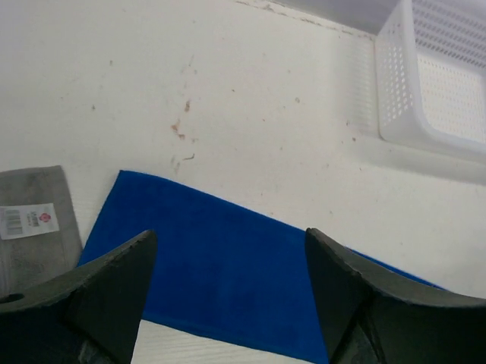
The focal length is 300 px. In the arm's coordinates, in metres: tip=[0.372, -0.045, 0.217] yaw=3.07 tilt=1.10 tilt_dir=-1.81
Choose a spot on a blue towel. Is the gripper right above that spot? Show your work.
Blue towel: pixel (231, 282)
Spot straight below the gripper: (181, 244)
Gap right in the picture ~ 0.060 m
Gap up in the picture ~ -0.043 m
Picture right, in the arm's axes = (cos(yaw), sin(yaw)) = (cos(3.07), sin(3.07)) = (-0.997, 0.072)
Picture up, in the arm's axes = (-sin(yaw), cos(yaw)) = (-0.072, -0.997)
Move = gap right * picture right + gap up * picture up = 0.060 * (-0.997, 0.072) + (-0.043) * (-0.072, -0.997) = (-0.057, 0.047) m
Target = tip + move = (0.372, -0.045) + (-0.057, 0.047) = (0.315, 0.002) m
Distance to move = sqrt((-0.057)**2 + 0.047**2) = 0.074 m
Lined up (within 0.02 m)? 0.074 >= 0.02, so no
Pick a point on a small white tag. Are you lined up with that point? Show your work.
Small white tag: pixel (27, 220)
Spot straight below the gripper: (181, 244)
Gap right in the picture ~ -0.145 m
Gap up in the picture ~ 0.020 m
Picture right, in the arm's axes = (cos(yaw), sin(yaw)) = (cos(3.07), sin(3.07)) = (-0.997, 0.072)
Picture up, in the arm's axes = (-sin(yaw), cos(yaw)) = (-0.072, -0.997)
Move = gap right * picture right + gap up * picture up = -0.145 * (-0.997, 0.072) + 0.020 * (-0.072, -0.997) = (0.143, -0.030) m
Target = tip + move = (0.372, -0.045) + (0.143, -0.030) = (0.515, -0.075) m
Distance to move = sqrt(0.143**2 + (-0.030)**2) = 0.146 m
Lined up (within 0.02 m)? 0.146 >= 0.02, so no
